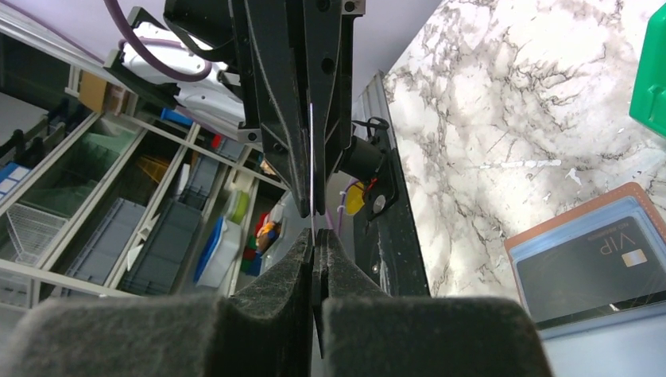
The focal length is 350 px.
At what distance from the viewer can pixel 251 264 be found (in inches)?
97.54

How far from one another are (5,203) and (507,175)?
264.9cm

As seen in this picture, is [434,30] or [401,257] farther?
[434,30]

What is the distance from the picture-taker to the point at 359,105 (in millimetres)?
794

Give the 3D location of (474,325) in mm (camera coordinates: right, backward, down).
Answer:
(13, -32, 13)

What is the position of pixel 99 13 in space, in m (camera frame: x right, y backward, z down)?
(-0.468, -0.688, -0.350)

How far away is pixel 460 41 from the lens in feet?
1.69

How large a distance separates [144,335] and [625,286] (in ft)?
0.87

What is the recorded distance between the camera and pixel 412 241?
42.9cm

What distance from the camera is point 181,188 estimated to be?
2.49 metres

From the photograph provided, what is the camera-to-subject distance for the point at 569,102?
305 mm

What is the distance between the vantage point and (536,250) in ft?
0.87

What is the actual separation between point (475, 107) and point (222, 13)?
1.010ft

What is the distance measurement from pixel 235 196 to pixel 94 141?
1.07 metres

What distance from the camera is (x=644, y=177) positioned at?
0.752ft

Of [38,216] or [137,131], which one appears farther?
[137,131]

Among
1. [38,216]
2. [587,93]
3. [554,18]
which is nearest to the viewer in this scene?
[587,93]
